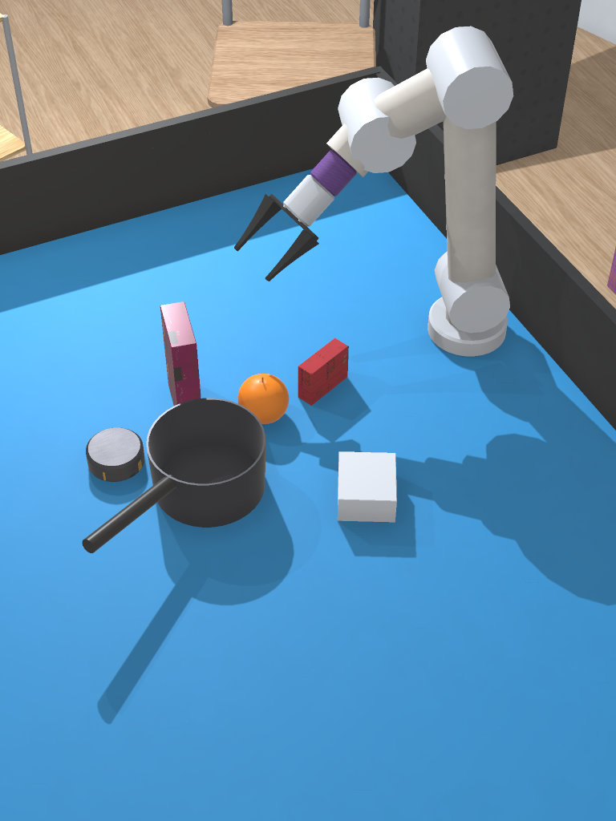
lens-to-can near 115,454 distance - 189 centimeters.
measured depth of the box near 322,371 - 198 centimeters.
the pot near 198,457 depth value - 192 centimeters.
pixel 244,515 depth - 185 centimeters.
